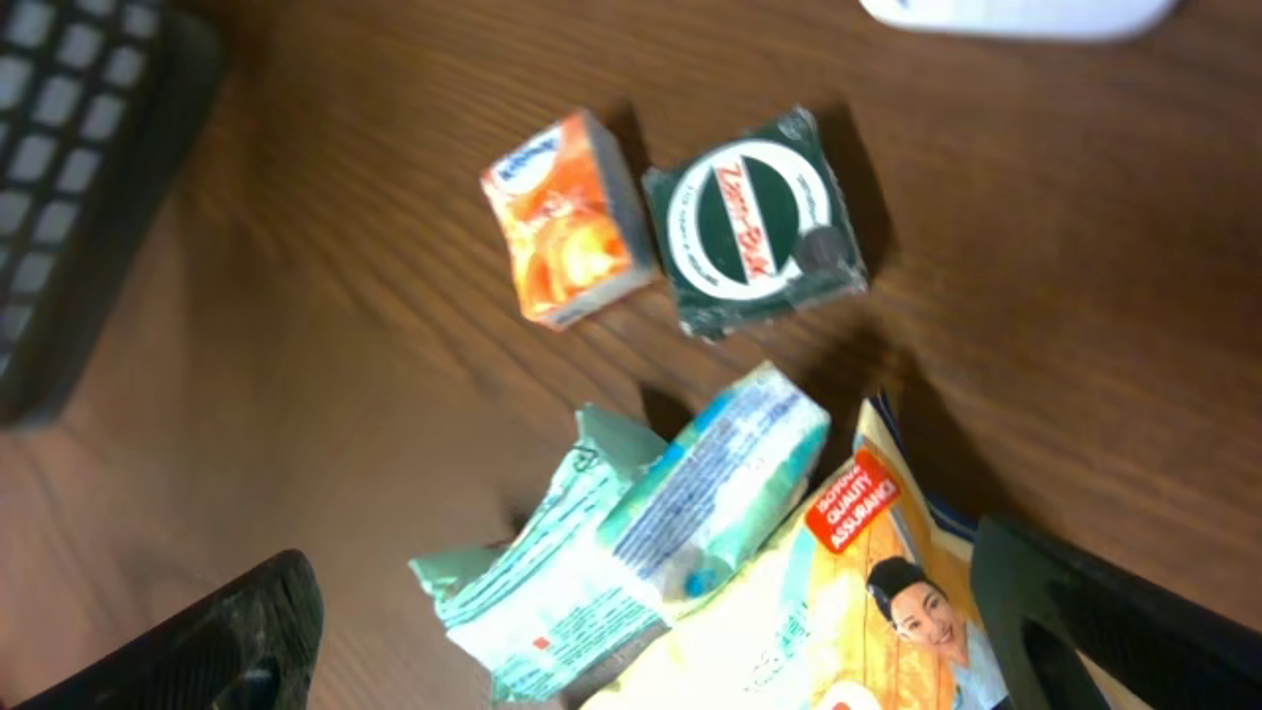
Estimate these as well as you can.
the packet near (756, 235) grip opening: 6.3 cm
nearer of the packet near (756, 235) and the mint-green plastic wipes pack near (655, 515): the mint-green plastic wipes pack
